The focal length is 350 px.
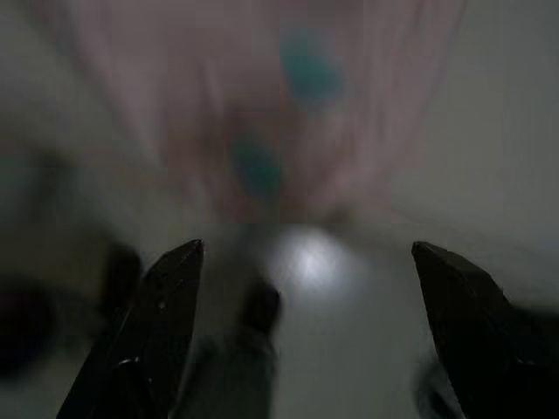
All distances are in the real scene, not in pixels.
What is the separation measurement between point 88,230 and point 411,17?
0.666 metres

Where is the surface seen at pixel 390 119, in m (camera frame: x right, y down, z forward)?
(0.062, -0.048, 0.198)

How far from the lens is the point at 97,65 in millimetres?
210

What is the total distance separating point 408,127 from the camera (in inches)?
7.84

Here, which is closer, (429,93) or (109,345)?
(109,345)

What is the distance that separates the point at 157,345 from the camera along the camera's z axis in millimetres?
73

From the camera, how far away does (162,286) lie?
0.084 meters

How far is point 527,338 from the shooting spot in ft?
0.221

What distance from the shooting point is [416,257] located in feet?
0.359

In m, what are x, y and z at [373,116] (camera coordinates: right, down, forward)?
(0.053, -0.049, 0.199)

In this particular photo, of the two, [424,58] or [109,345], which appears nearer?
[109,345]

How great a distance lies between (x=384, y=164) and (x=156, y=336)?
6.51 inches

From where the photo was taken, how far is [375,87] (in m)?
0.194

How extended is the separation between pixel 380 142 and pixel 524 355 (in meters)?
0.152

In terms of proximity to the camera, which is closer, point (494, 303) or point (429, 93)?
point (494, 303)

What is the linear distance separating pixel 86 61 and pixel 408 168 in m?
0.200

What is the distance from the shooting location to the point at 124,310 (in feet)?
0.250

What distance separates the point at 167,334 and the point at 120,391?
0.015 metres

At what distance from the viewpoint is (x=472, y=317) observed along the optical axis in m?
0.077

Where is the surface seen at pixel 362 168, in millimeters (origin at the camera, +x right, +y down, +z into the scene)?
(49, -21, 208)

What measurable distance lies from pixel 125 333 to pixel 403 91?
0.181 meters
